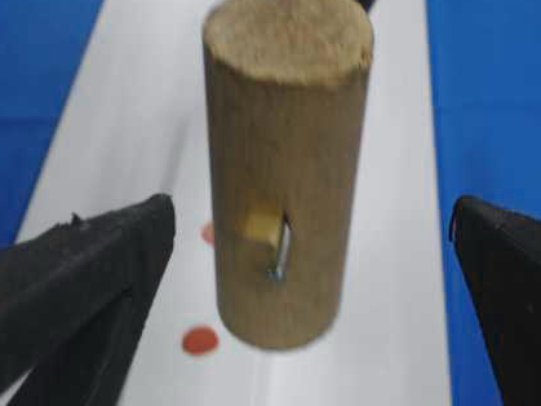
**Which is farther from the spot the photo was taken from, the spot at (18, 308) or the spot at (74, 70)?**
the spot at (74, 70)

**I'm trying to figure out if the spot at (536, 232) or the spot at (407, 310) is closer to the camera. Which?**
the spot at (536, 232)

**Looking at this photo, what's the depth of the spot at (523, 405)?**
128 mm

**Tell me how far into the scene the spot at (129, 114) sits, measured from the camera.**
507 mm

